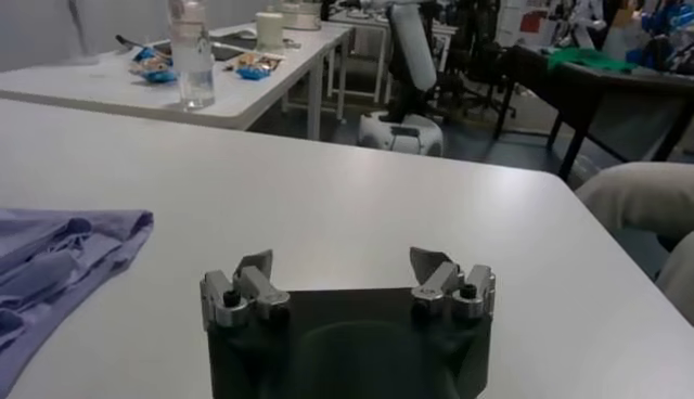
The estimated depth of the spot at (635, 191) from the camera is 1.123 meters.
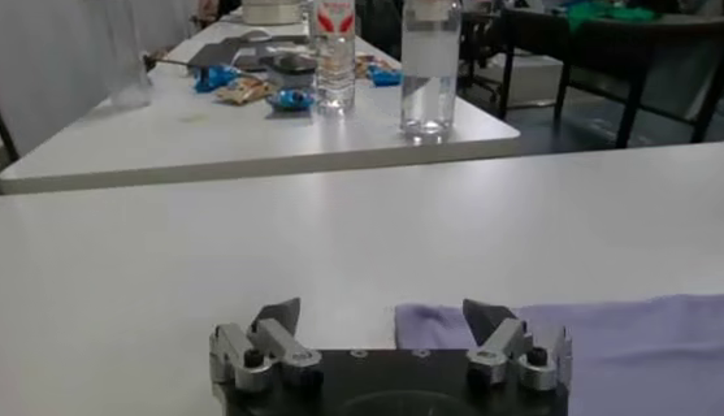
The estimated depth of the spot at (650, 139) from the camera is 2.734 meters.
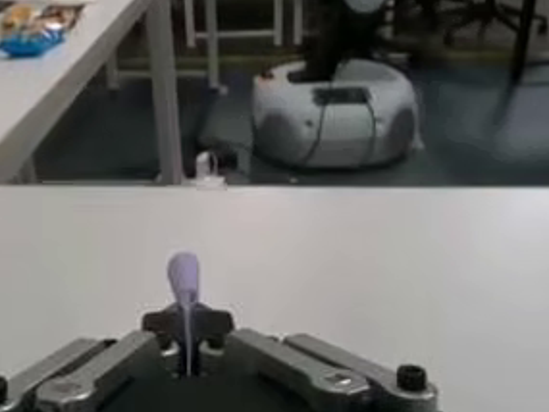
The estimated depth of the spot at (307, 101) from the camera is 2.137 meters.
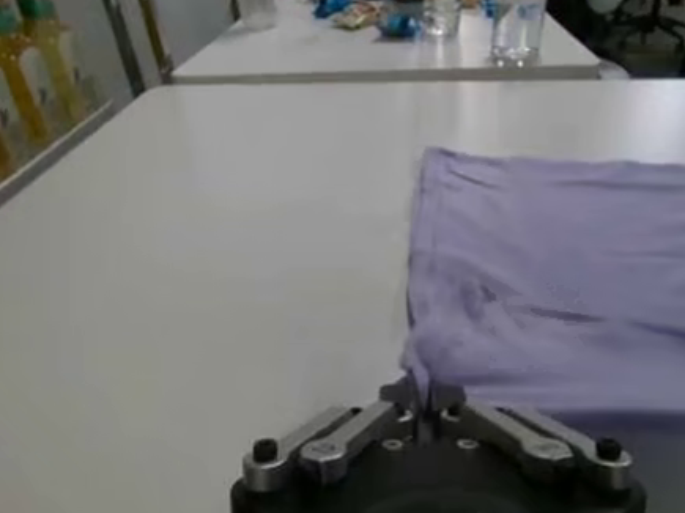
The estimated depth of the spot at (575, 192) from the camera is 0.400 meters.
